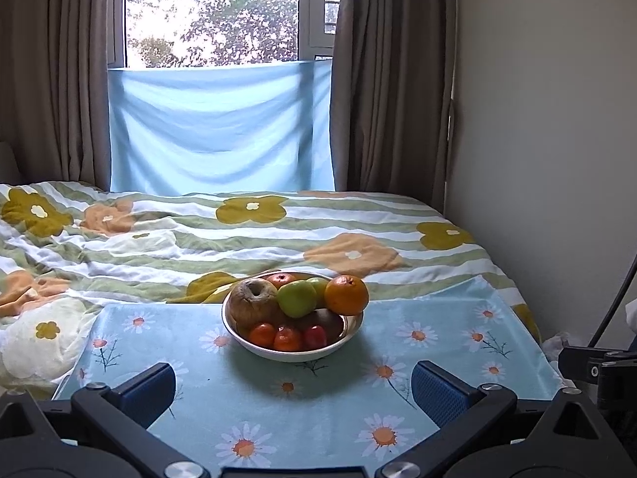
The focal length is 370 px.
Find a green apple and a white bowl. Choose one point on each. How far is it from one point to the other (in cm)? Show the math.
Green apple: at (297, 299), depth ≈ 48.6 cm
White bowl: at (352, 324), depth ≈ 50.7 cm
Offset across the image ≈ 8.4 cm
Depth offset = 50.7 − 48.6 = 2.1 cm
Straight-line distance = √(offset across the image² + depth offset²) = √(8.4² + 2.1²) = 8.7 cm
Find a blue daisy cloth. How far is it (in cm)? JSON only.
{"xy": [242, 409], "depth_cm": 41.3}
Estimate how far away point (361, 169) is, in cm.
170.8
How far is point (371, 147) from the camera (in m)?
1.61
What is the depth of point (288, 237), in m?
1.20
